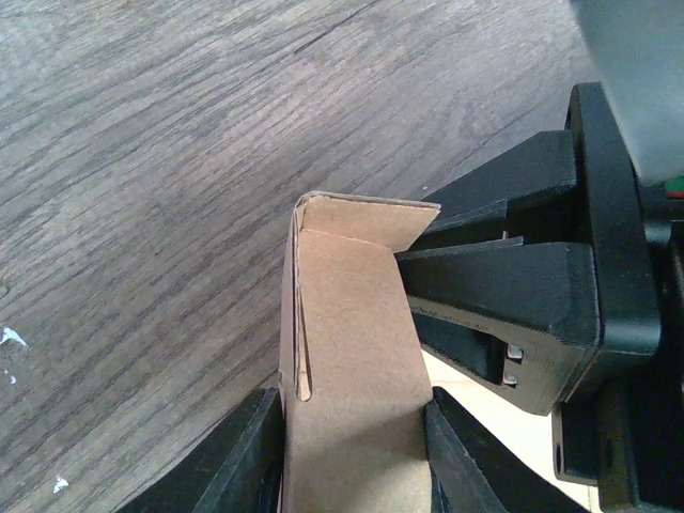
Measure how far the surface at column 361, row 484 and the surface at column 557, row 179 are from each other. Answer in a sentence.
The distance separating the surface at column 361, row 484 and the surface at column 557, row 179 is roughly 7.7 cm.
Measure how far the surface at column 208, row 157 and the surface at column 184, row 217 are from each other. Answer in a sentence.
The distance separating the surface at column 208, row 157 and the surface at column 184, row 217 is roughly 3.2 cm.
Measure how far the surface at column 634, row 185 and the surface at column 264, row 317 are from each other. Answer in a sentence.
The distance separating the surface at column 634, row 185 and the surface at column 264, row 317 is roughly 15.5 cm.
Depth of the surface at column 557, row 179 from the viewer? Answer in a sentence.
Relative to the camera, the surface at column 557, row 179 sits at a depth of 9.3 cm.
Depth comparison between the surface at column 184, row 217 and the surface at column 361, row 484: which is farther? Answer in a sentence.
Of the surface at column 184, row 217 and the surface at column 361, row 484, the more distant from the viewpoint is the surface at column 184, row 217.
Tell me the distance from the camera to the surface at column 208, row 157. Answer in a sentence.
In camera coordinates, the surface at column 208, row 157 has a depth of 20.6 cm.
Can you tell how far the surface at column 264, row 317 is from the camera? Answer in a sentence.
In camera coordinates, the surface at column 264, row 317 has a depth of 19.8 cm.
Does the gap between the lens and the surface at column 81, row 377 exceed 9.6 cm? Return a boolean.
true
